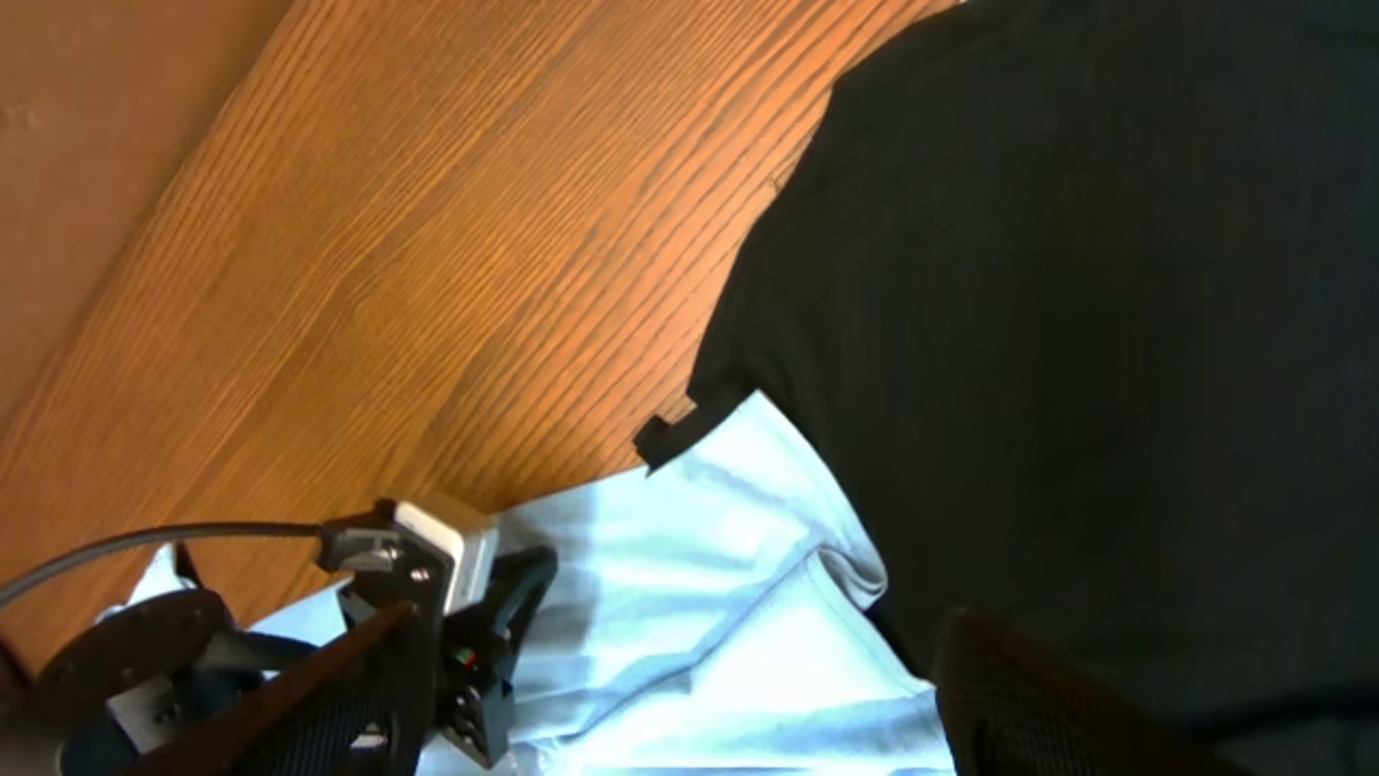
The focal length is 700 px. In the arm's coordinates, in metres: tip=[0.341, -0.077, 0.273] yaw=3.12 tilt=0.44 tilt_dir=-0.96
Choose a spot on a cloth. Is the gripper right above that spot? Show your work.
Cloth: pixel (705, 664)
Going straight down, the gripper lands at: (830, 411)
Gap right in the picture ≈ -0.067 m
Gap up in the picture ≈ -0.148 m
Picture right, in the arm's axes = (cos(yaw), sin(yaw)) = (cos(3.12), sin(3.12)) = (-1.000, 0.022)
Picture up, in the arm's axes = (-sin(yaw), cos(yaw)) = (-0.022, -1.000)
Move = gap right × picture right + gap up × picture up = -0.067 × (-1.000, 0.022) + (-0.148) × (-0.022, -1.000) = (0.070, 0.147) m
Target = tip + move = (0.341, -0.077) + (0.070, 0.147) = (0.411, 0.070) m
Length of the move = √(0.070² + 0.147²) = 0.163 m
Lined up (within 0.02 m)? 0.163 ≥ 0.02, so no
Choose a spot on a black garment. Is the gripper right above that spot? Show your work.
Black garment: pixel (1046, 313)
Going straight down, the gripper lands at: (830, 411)
Gap right in the picture ≈ 0.101 m
Gap up in the picture ≈ 0.050 m
Picture right, in the arm's axes = (cos(yaw), sin(yaw)) = (cos(3.12), sin(3.12)) = (-1.000, 0.022)
Picture up, in the arm's axes = (-sin(yaw), cos(yaw)) = (-0.022, -1.000)
Move = gap right × picture right + gap up × picture up = 0.101 × (-1.000, 0.022) + 0.050 × (-0.022, -1.000) = (-0.102, -0.048) m
Target = tip + move = (0.341, -0.077) + (-0.102, -0.048) = (0.239, -0.125) m
Length of the move = √((-0.102)² + (-0.048)²) = 0.113 m
Lined up (within 0.02 m)? 0.113 ≥ 0.02, so no
